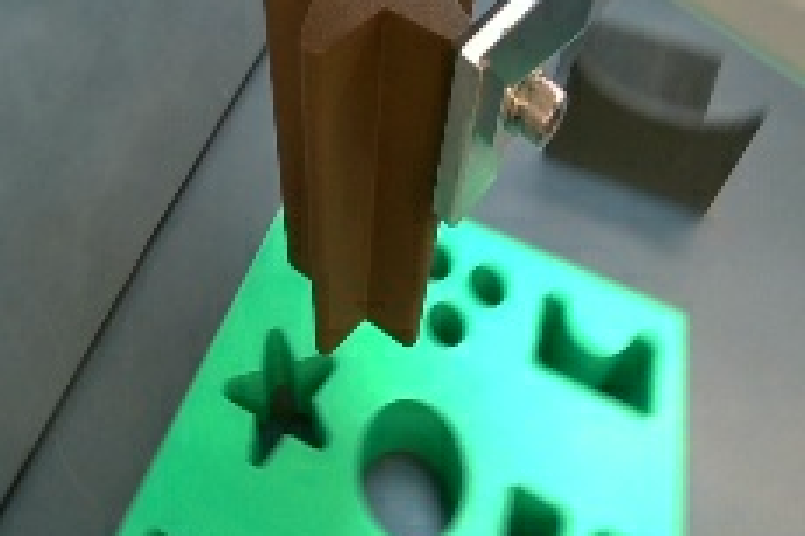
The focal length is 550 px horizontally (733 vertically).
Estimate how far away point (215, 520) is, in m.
0.241
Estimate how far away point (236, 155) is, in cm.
41.4
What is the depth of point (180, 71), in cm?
40.2
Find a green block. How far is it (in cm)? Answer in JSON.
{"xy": [540, 401], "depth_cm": 27.2}
